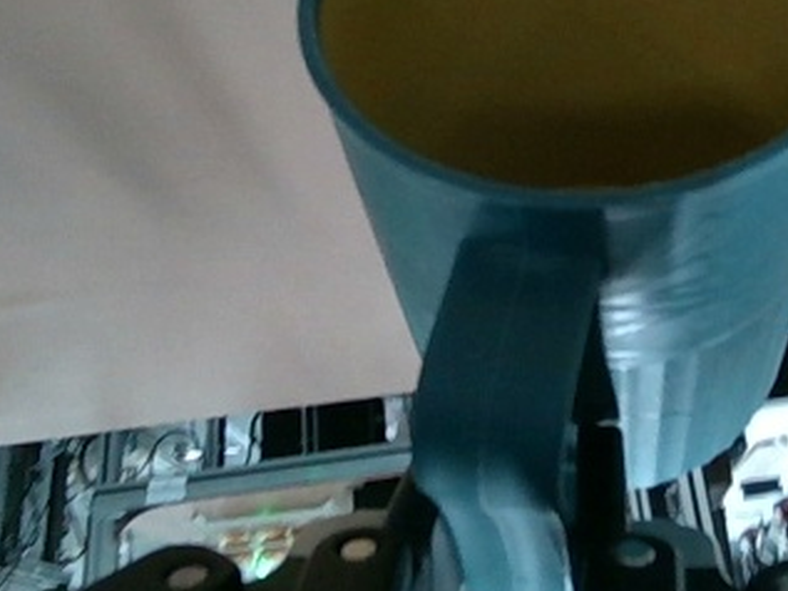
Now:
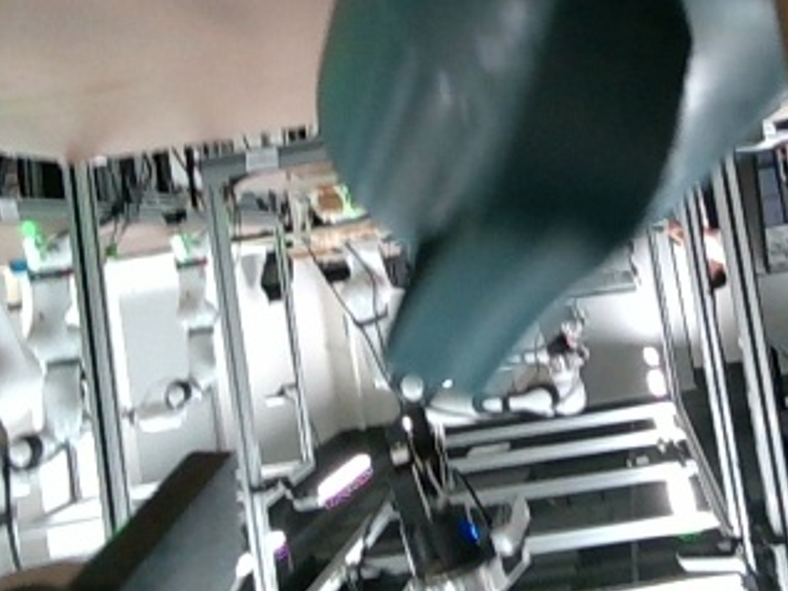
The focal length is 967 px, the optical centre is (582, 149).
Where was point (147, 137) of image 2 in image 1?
[38, 414]
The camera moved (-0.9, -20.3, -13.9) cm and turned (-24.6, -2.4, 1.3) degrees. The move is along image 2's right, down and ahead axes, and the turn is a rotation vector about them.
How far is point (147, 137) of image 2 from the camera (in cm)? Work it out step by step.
Match in image 1: (38, 414)
Lens distortion: small
Corrected for the turn = (38, 414) rotated by (24.6, 2.4, -1.3) degrees = (104, 1)
Parallax in y = 1 - 137 = -136 px
Pixels from centre = 1 - 149 = -148 px
Depth = (focal length × move down - pixels from centre × move ahead) / parallax = (967 × (-20.3) - (-148) × (-13.9)) / (-136) = (-19630.1 - 2057.2) / (-136) = -21687.3 / (-136) = 159.5 cm
